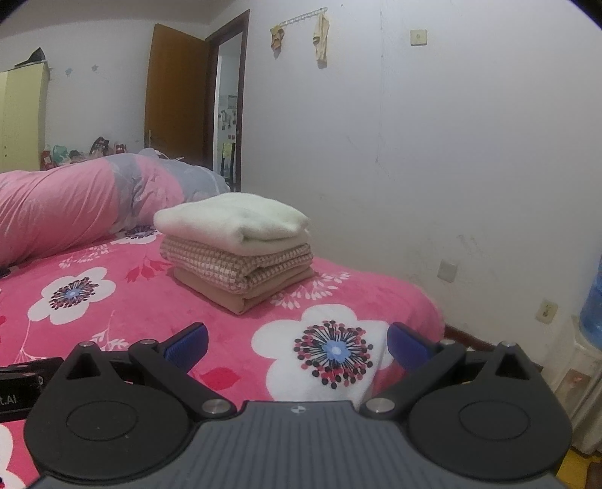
How far back from the lens is the pink flowered bed at pixel x=112, y=312? A rough figure will do.
452 mm
what is distance between the brown door at pixel x=176, y=90 and the spot at x=210, y=189
A rough figure will do.
1701 mm
For the white wall at pixel x=432, y=158 and the spot at x=227, y=35, whose distance to the camera is larger?
the spot at x=227, y=35
In the actual world, the pink flowered bed at pixel x=112, y=312 is how far from the white wall at pixel x=432, y=158? A rough figure will do.
1216 mm
Can you tell how far the spot at x=302, y=331 is from the camera? A rough figure will do.
432 mm
